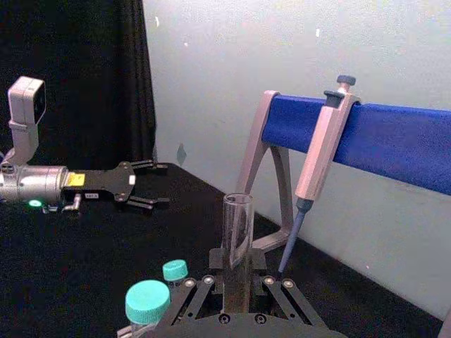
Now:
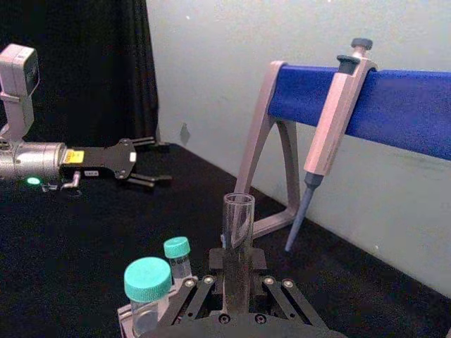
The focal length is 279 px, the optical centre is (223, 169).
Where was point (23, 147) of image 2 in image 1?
[27, 171]
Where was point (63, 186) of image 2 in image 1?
[64, 208]
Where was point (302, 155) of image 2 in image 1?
[294, 179]
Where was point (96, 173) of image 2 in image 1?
[96, 196]
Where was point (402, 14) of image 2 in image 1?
[383, 51]
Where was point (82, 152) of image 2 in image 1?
[82, 175]
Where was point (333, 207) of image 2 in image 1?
[326, 228]
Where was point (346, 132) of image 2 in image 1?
[334, 160]
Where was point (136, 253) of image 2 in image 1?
[136, 276]
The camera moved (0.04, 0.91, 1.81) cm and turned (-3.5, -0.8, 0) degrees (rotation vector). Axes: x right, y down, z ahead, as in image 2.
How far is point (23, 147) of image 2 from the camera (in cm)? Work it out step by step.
In image 1: (27, 171)
Lens distortion: small
Corrected for the turn = (27, 171) rotated by (3.5, 0.8, 0) degrees = (32, 154)
Disparity in x = 32 − 23 = 9 px, too small to triangulate
Depth by eye ≈ 36.0 cm
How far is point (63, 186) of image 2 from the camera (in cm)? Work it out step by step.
In image 1: (64, 208)
Lens distortion: small
Corrected for the turn = (64, 208) rotated by (3.5, 0.8, 0) degrees = (70, 191)
Disparity in x = 70 − 63 = 7 px, too small to triangulate
Depth by eye ≈ 36.6 cm
